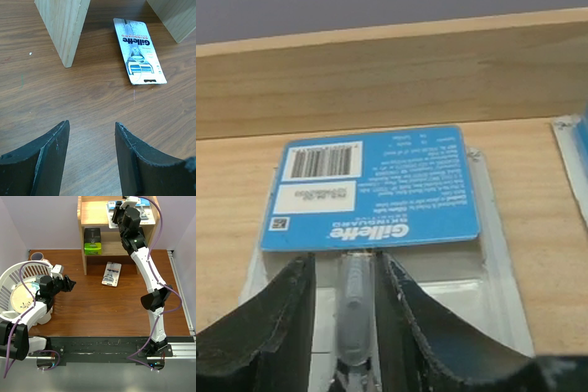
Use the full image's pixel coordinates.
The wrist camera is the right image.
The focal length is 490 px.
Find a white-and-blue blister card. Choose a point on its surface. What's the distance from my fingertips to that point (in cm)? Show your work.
Where the fingertips would meet: pixel (342, 264), depth ≈ 14.9 cm
White-and-blue blister card: pixel (375, 191), depth ≈ 19.2 cm
Ahead = object depth - fingertip depth = 19.2 - 14.9 = 4.3 cm
Right of the fingertips ≈ 1.2 cm
Down from the fingertips ≈ -2.3 cm
Distance = √(ahead² + right² + down²) = √(4.3² + 1.2² + (-2.3)²) = 5.0 cm
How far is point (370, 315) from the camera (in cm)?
15.5
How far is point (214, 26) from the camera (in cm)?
32.4
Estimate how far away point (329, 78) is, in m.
0.244
